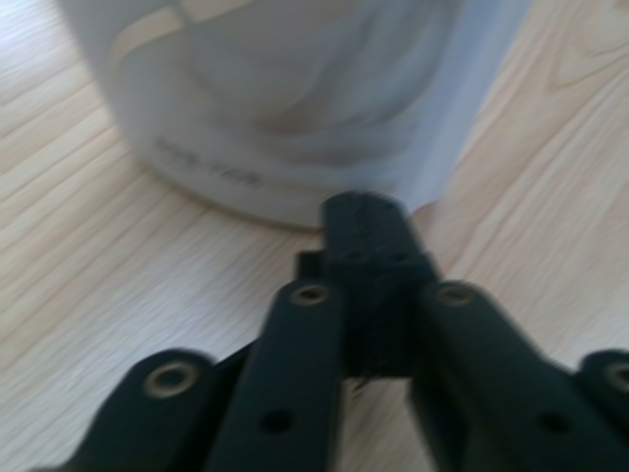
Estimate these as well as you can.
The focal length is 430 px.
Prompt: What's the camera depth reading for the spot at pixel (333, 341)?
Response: 64 mm

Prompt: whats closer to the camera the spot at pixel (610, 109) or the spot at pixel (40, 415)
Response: the spot at pixel (40, 415)

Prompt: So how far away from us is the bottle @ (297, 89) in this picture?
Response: 91 mm

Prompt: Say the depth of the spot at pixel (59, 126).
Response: 139 mm

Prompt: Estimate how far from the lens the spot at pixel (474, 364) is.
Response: 58 mm

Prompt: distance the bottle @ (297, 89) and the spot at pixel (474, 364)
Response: 64 mm

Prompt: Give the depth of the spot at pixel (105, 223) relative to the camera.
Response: 125 mm

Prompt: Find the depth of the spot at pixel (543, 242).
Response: 130 mm

